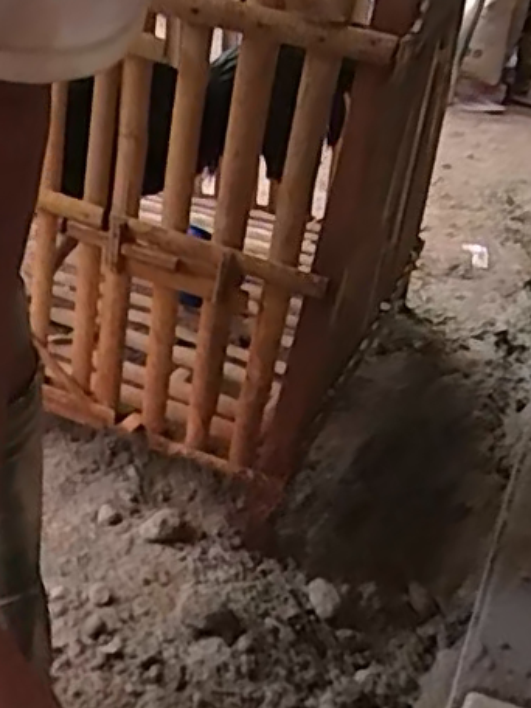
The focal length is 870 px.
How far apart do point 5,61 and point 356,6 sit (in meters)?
0.355

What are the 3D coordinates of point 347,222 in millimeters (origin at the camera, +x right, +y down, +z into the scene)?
(66, -106, 696)

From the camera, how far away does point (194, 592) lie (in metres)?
0.851

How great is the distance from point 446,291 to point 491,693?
3.113 feet

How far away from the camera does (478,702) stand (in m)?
0.763

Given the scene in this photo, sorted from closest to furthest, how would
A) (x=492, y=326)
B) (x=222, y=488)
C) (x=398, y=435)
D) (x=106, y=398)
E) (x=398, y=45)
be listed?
(x=398, y=45) → (x=106, y=398) → (x=222, y=488) → (x=398, y=435) → (x=492, y=326)

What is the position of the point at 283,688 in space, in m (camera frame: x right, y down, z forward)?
(0.015, 0.295, 0.804)

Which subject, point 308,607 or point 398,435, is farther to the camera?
point 398,435

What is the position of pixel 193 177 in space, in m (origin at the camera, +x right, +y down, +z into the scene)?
(-0.061, -0.149, 0.720)

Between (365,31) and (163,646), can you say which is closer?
(365,31)

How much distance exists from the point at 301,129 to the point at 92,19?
0.379m

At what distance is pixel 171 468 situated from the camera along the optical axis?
3.357 ft

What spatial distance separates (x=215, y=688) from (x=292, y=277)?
364mm

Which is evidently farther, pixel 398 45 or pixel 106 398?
pixel 106 398

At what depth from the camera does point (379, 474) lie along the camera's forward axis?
1179 mm

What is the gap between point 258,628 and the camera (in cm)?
87.4

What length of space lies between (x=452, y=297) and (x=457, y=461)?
45.2 centimetres

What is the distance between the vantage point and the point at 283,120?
2.203 ft

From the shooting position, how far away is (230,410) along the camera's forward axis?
2.902ft

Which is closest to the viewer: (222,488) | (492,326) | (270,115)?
(270,115)

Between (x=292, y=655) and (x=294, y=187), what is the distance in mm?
452

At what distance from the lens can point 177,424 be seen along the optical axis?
90.7cm

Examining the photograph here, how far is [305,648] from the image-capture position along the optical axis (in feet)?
2.880
